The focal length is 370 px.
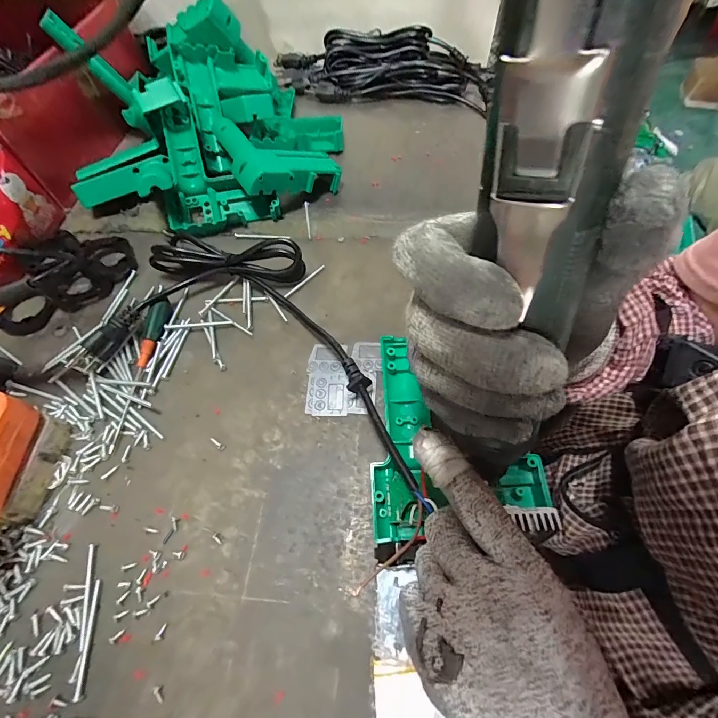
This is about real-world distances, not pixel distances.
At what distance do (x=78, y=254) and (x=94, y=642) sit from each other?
1.134 ft

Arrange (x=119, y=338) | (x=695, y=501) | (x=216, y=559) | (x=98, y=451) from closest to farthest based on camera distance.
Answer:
1. (x=695, y=501)
2. (x=216, y=559)
3. (x=98, y=451)
4. (x=119, y=338)

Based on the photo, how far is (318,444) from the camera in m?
0.294

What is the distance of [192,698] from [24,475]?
0.614ft

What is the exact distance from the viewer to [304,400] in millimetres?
315

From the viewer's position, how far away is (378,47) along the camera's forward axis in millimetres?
546

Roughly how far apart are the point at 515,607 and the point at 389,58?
68.0 cm

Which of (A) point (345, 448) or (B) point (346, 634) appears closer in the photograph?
(B) point (346, 634)

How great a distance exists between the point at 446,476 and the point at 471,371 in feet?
0.245

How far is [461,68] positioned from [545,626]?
648mm

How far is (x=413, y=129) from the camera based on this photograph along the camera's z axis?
50.7cm

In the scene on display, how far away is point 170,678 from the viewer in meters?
0.225

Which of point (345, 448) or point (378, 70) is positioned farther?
point (378, 70)

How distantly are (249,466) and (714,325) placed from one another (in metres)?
0.369

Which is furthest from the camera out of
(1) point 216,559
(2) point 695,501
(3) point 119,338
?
(3) point 119,338

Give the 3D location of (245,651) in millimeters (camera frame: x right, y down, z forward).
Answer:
(-71, 183, 231)

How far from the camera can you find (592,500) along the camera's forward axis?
0.367 meters

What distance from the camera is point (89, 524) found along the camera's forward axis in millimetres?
270

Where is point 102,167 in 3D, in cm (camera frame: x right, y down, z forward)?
(-29.9, -22.3, 43.3)

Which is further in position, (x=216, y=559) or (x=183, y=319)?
(x=183, y=319)

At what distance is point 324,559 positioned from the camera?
0.253 metres

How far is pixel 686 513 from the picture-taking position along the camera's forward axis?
0.689 feet

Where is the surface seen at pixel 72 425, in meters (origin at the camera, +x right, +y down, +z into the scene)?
(-0.236, 0.054, 0.306)
